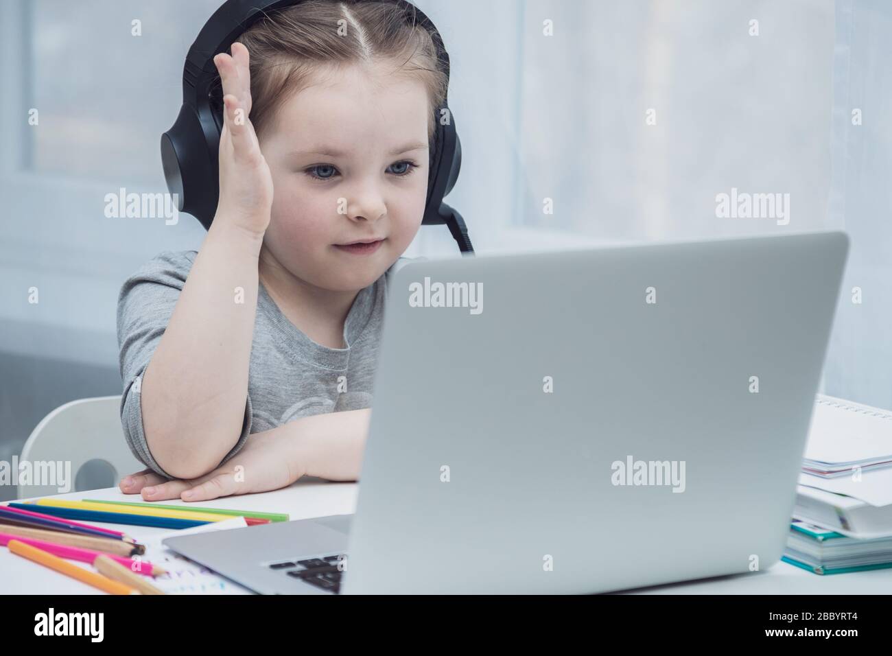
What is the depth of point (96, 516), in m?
1.901
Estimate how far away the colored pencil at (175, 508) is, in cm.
192.2
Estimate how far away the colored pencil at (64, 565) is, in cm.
178.0
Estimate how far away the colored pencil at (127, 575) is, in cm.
176.0
